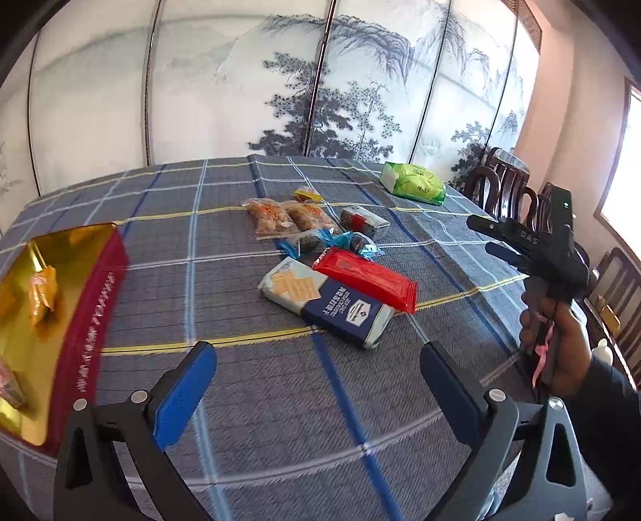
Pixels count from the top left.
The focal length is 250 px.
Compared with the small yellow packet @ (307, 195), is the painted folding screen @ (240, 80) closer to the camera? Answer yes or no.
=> no
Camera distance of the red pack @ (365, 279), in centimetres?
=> The depth is 24.1 cm.
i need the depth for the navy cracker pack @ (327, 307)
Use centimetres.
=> I'd estimate 21.3 cm.
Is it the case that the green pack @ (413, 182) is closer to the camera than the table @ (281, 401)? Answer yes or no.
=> no
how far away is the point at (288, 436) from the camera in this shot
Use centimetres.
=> Roughly 13.9 cm.
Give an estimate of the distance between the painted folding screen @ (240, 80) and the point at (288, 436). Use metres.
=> About 0.766 m, straight-line.
